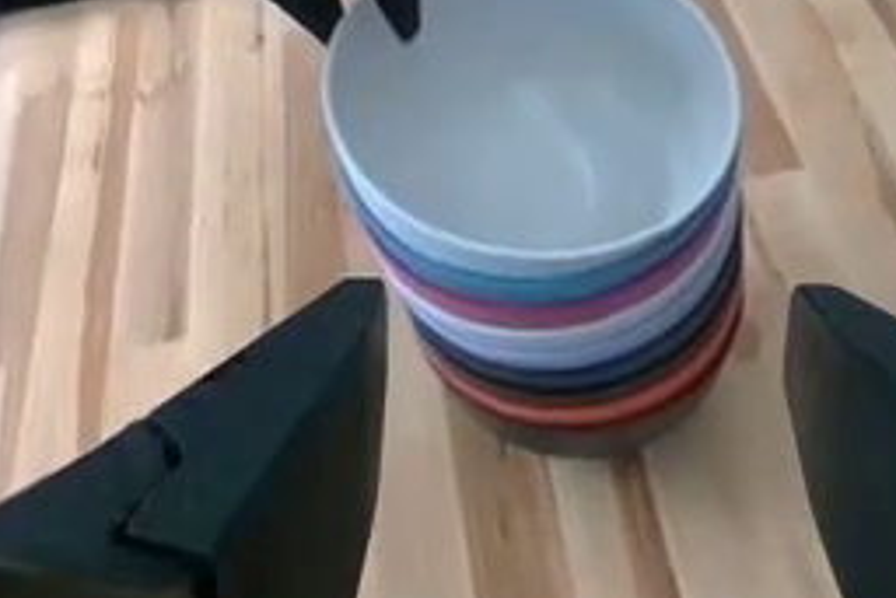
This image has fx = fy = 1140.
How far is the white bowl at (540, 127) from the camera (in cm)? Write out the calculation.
True size ~ 15.3 cm
Edges: (323, 106), (740, 106)
Apparent size = 740 - 323 = 417 px
Distance = focal length * true size / apparent size = 1140 * 15.3 / 417 = 41.8 cm
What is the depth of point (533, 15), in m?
0.45
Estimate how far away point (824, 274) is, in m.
0.60
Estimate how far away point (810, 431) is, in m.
0.10
